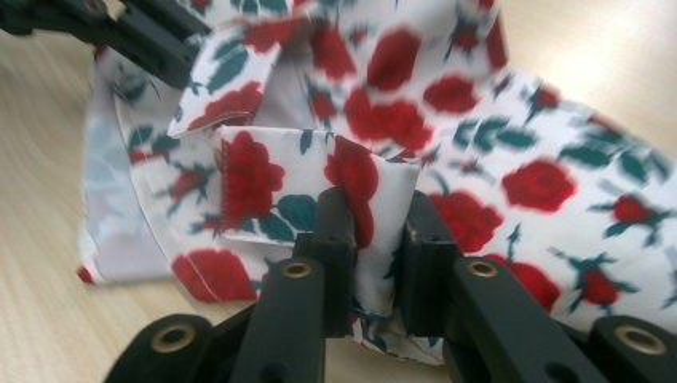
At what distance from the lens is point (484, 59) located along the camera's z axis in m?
0.181

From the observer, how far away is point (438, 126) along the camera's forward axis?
173mm

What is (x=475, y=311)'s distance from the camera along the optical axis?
0.198ft

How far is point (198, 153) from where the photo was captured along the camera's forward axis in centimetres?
15.5

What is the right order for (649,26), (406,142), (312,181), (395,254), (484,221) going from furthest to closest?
(649,26) > (406,142) > (484,221) > (312,181) > (395,254)

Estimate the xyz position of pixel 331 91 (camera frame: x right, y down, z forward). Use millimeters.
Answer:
(-3, -51, 179)

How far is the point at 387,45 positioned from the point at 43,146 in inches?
6.96

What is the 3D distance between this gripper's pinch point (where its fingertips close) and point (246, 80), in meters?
0.062

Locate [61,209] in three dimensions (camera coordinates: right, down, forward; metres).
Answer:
(-0.120, 0.008, 0.149)

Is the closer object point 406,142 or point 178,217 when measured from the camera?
point 178,217

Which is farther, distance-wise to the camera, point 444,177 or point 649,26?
point 649,26

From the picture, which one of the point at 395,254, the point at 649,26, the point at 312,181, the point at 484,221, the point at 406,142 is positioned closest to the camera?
the point at 395,254

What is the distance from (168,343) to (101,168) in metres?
0.132

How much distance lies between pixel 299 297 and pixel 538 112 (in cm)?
16.5

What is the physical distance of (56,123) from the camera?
177mm

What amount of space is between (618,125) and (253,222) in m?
0.188

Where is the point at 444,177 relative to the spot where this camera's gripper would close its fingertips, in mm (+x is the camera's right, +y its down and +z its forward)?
(38, -13, 40)

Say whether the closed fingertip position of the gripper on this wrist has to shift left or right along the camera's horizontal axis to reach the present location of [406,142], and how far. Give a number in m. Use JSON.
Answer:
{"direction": "right", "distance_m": 0.024}

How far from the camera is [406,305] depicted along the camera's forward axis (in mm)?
81

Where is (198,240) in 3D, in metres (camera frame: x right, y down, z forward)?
(-0.049, 0.017, 0.121)

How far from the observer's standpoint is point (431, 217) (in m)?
0.085

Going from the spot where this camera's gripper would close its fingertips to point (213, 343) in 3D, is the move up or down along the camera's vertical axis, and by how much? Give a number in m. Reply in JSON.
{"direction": "down", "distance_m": 0.019}

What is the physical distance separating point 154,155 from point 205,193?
0.034 meters

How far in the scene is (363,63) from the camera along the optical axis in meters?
0.179

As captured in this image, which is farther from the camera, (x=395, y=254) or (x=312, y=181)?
(x=312, y=181)

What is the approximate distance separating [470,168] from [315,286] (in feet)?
0.382

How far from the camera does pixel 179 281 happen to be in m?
0.132
